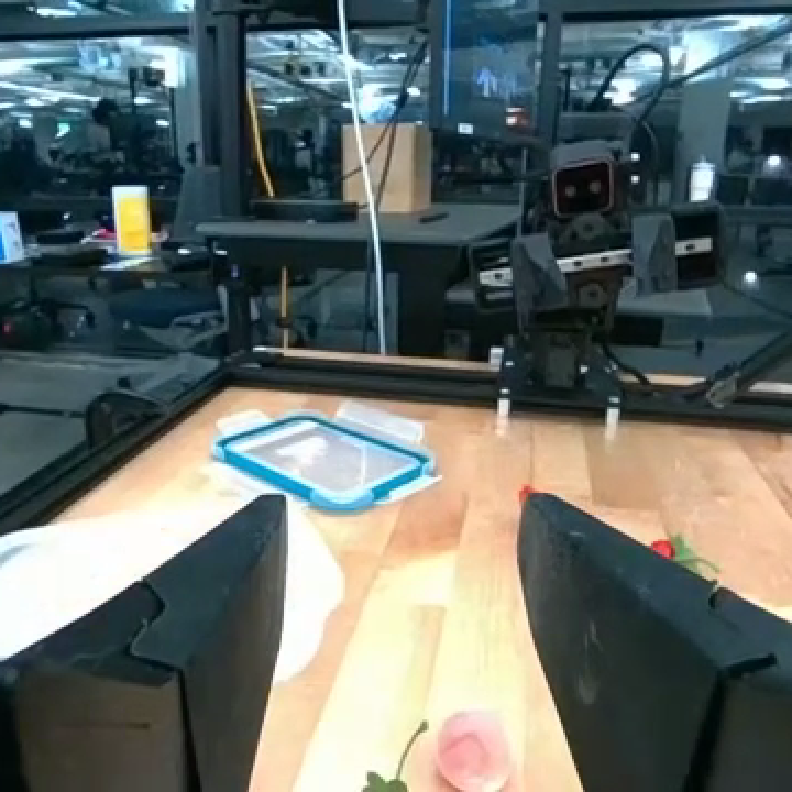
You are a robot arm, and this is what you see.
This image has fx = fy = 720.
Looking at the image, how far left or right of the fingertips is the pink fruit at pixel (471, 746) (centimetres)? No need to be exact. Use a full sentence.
For the fingers to line up with the pink fruit at pixel (471, 746), the hand should shift 5 centimetres to the right.
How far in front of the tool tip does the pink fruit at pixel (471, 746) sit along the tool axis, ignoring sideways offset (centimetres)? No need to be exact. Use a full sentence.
Along the tool axis, the pink fruit at pixel (471, 746) sits beyond the tool tip by 14 centimetres.
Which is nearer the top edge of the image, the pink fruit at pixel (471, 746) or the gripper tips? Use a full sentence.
The gripper tips are closer to the top edge than the pink fruit at pixel (471, 746).
